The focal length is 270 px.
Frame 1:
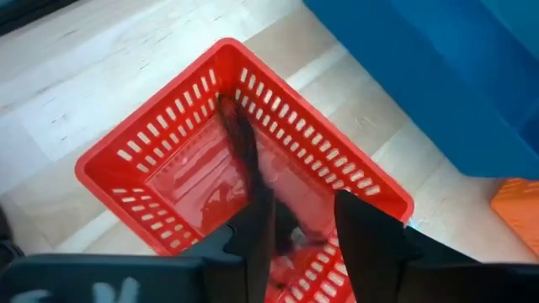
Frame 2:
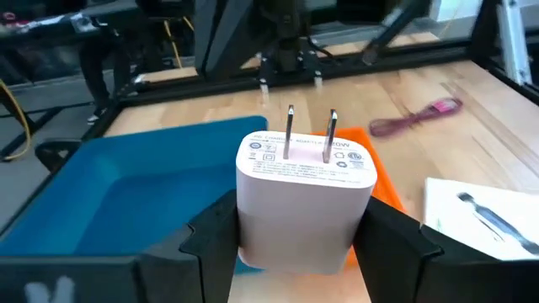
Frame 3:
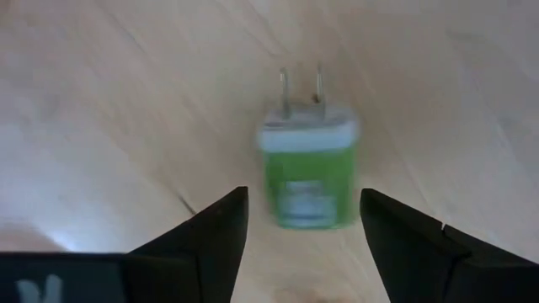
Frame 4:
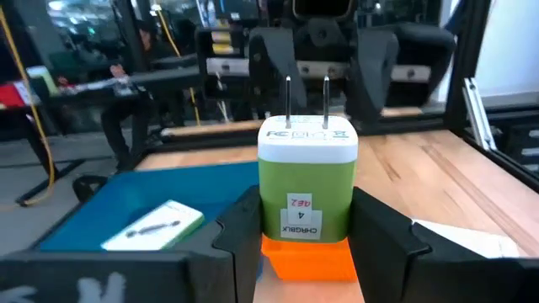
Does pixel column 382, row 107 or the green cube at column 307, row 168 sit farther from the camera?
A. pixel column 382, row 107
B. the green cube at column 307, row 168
A
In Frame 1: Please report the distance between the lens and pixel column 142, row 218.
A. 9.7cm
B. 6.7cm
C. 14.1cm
C
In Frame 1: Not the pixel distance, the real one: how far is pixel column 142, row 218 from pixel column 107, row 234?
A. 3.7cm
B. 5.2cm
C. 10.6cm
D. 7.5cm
B
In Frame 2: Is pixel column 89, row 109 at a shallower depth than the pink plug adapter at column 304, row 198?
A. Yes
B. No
B
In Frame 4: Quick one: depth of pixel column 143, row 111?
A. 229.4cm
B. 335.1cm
A
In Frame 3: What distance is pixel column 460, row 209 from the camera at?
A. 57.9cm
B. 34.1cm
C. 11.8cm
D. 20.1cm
C
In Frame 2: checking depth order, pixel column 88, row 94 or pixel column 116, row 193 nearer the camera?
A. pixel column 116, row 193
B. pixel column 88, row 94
A
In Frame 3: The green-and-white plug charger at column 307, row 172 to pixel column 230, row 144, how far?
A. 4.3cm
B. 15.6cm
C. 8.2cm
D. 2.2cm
A
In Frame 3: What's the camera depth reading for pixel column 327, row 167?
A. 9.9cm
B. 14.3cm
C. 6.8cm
A
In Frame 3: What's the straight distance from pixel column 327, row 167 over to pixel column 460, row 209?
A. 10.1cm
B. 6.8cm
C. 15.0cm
B
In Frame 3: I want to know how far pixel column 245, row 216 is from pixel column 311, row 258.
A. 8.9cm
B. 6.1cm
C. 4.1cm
B
